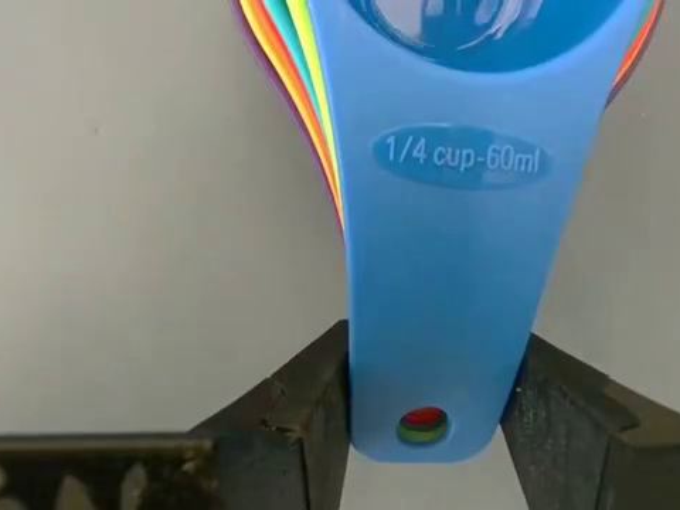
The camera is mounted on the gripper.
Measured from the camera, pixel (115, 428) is 15.1 centimetres away.
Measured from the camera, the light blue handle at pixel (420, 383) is 8.4 centimetres away.
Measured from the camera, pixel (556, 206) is 6.7 centimetres away.
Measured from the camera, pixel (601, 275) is 14.1 centimetres away.
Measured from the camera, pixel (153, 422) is 15.1 centimetres away.
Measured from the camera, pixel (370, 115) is 6.4 centimetres away.
